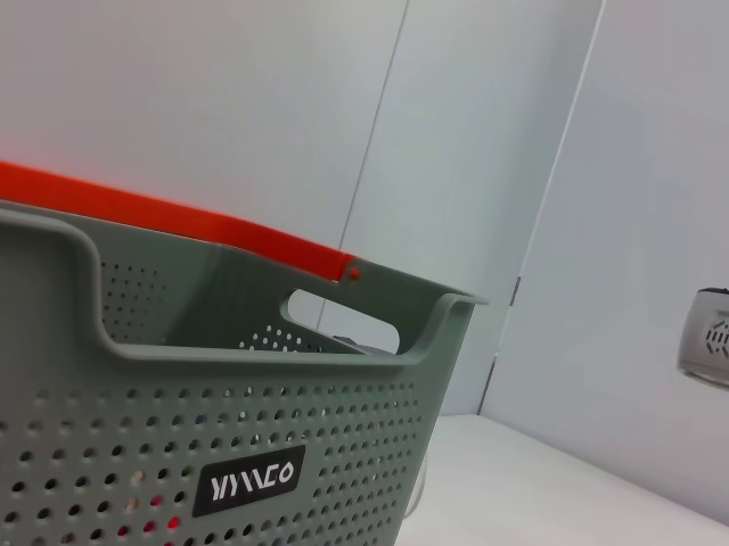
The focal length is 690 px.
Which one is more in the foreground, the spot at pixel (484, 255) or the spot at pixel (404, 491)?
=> spot at pixel (404, 491)
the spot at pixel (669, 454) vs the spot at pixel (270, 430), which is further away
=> spot at pixel (669, 454)
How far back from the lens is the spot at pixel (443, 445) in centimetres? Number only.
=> 79.7
